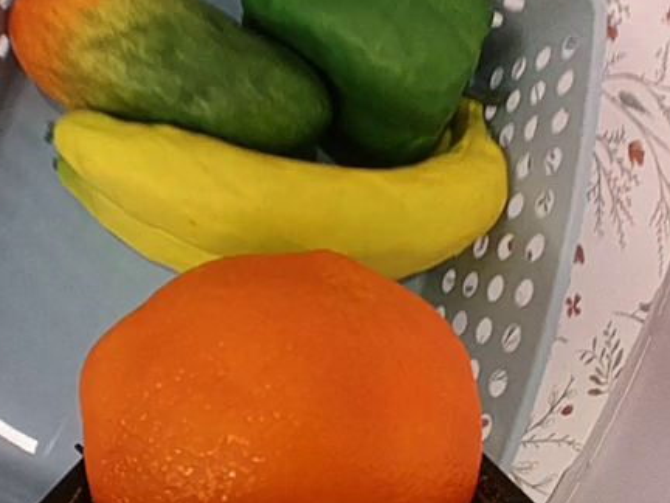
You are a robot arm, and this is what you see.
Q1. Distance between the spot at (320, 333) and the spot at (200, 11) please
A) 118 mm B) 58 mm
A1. A

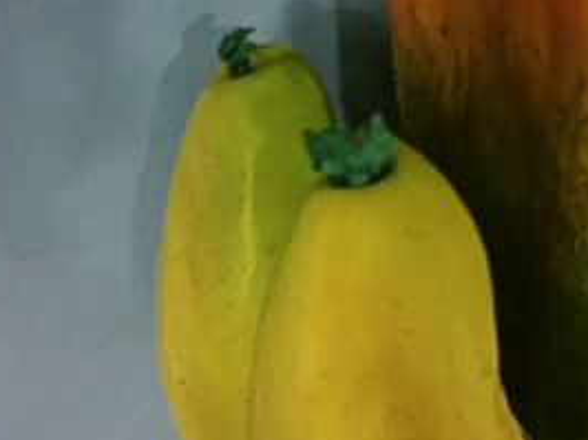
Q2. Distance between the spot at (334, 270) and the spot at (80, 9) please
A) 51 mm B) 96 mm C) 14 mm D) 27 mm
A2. A

